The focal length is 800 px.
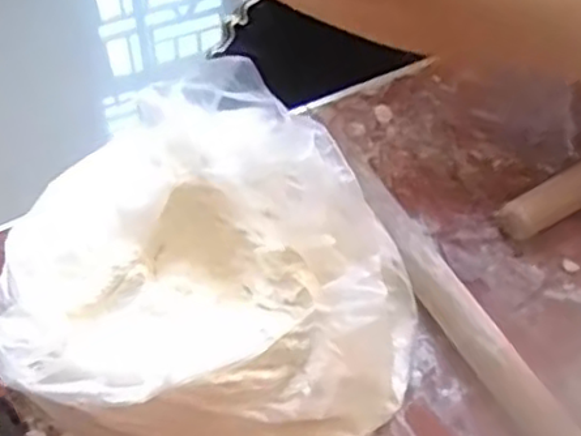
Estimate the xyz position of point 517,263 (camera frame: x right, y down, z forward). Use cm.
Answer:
(15.1, 3.1, 55.6)

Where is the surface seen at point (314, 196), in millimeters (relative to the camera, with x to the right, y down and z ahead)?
(13, -12, 476)

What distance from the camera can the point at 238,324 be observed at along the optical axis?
46.5 centimetres

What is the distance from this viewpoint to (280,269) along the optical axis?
0.49 meters

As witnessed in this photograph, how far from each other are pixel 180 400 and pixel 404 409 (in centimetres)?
14.9

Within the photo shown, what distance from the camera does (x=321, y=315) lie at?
0.48m

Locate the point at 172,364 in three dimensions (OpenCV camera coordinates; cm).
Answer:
(-6.5, 8.1, 43.2)

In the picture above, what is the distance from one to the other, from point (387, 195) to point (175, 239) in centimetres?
14.7

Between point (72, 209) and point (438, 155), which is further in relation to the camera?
point (438, 155)

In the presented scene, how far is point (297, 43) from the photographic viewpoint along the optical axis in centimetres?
87.3

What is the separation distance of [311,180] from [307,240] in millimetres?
38

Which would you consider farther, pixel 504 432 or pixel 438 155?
pixel 438 155

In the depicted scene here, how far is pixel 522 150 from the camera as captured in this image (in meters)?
0.61

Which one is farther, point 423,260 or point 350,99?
point 350,99

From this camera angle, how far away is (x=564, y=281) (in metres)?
0.56

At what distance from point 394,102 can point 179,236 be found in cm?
21.3

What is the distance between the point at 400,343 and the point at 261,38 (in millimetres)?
456

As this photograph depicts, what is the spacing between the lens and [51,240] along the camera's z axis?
0.46 meters

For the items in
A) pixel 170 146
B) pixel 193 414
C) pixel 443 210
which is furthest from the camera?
pixel 443 210

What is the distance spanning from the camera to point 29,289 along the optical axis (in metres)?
0.44

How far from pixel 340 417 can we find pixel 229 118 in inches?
7.87

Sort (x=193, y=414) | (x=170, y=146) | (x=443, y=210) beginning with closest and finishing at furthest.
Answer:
(x=193, y=414) → (x=170, y=146) → (x=443, y=210)

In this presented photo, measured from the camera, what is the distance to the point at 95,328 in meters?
0.44
